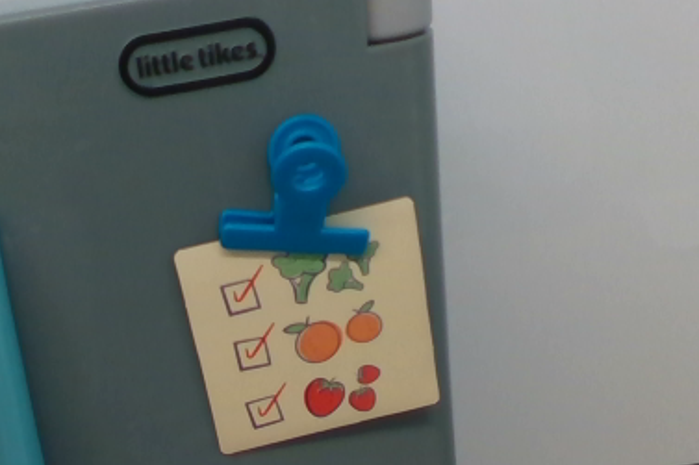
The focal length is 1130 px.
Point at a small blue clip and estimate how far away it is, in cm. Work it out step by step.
Position in the image: (305, 156)
Edge pixels: (293, 252), (297, 115)
Size in pixels = √((297 − 293)² + (252 − 115)²) = 137 px
Actual size ≈ 4.4 cm
Distance = focal length × actual size ÷ size in pixels = 1130 × 4.4 ÷ 137 = 36.3 cm
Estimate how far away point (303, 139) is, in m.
0.355
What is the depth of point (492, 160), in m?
0.584
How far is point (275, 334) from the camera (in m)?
0.383
